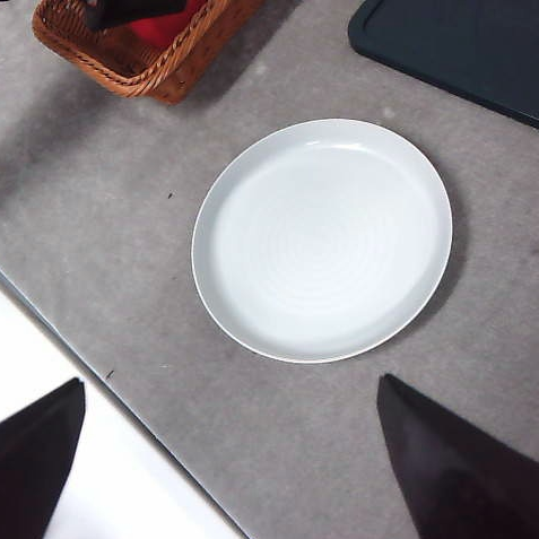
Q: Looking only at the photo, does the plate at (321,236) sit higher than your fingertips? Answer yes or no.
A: Yes
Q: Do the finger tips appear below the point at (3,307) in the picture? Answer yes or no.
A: Yes
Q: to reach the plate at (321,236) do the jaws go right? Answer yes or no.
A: Yes
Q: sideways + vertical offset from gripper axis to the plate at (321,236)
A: Right by 6.6 centimeters / down by 4.1 centimeters
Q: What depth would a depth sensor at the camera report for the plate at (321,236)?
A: About 37.4 centimeters
